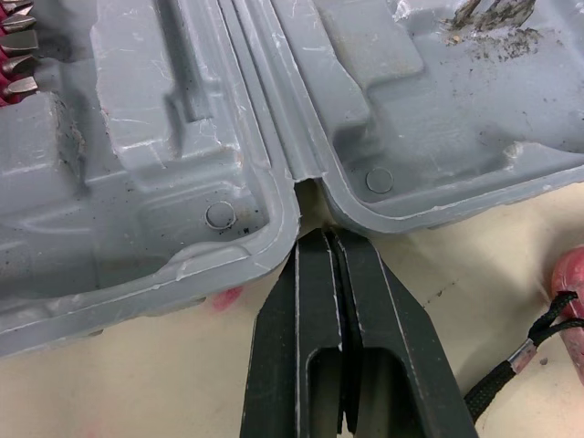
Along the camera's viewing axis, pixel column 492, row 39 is 4.8 inches out.
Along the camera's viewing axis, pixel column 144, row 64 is 3.9 inches out.
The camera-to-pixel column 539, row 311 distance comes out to 3.9 inches.
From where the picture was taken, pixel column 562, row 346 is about 3.8 inches away.
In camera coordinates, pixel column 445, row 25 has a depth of 4.7 inches.
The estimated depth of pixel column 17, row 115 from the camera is 3.6 inches.
